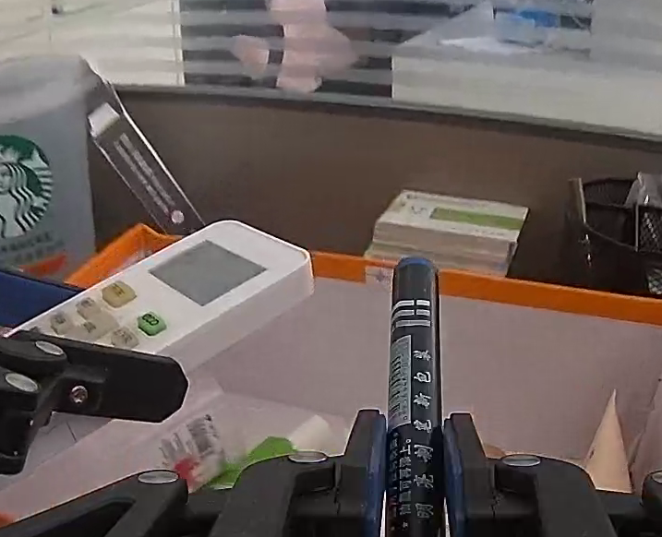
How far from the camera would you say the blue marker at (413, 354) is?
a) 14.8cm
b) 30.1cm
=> a)
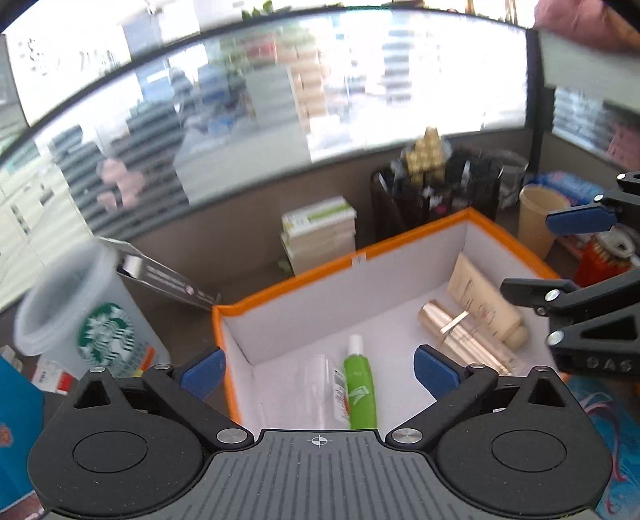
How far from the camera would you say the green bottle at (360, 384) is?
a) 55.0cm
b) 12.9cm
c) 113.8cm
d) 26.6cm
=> d)
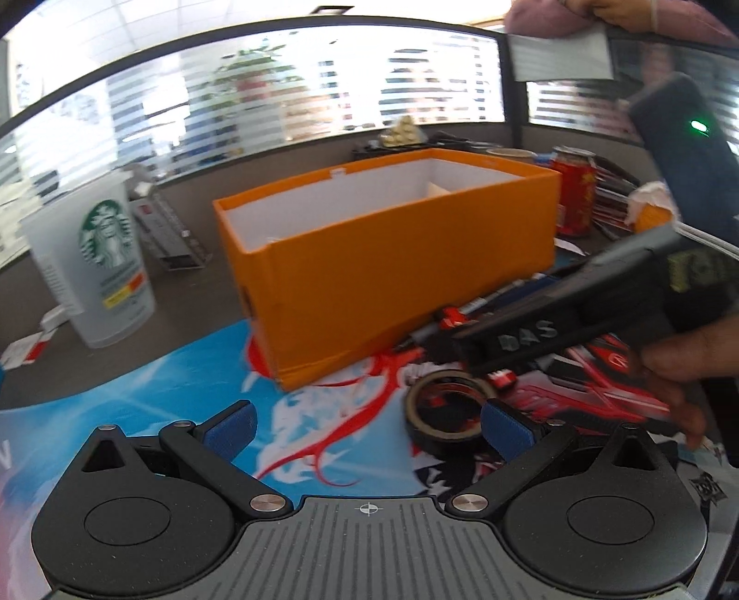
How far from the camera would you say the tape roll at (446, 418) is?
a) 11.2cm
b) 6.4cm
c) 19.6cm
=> c)
